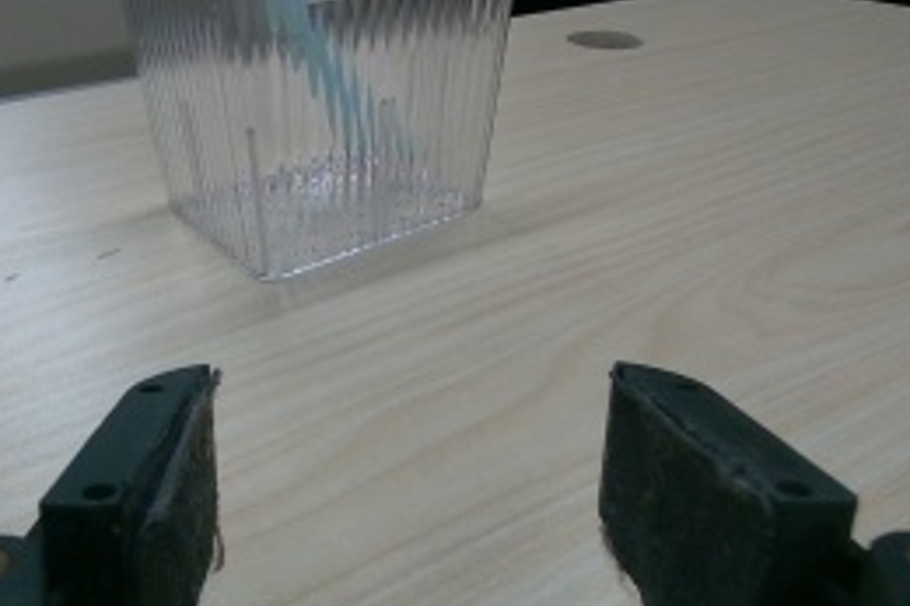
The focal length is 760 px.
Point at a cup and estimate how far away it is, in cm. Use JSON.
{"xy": [320, 92], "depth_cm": 22.3}
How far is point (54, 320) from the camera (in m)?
0.233
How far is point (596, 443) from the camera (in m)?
0.188
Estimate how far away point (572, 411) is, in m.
0.197
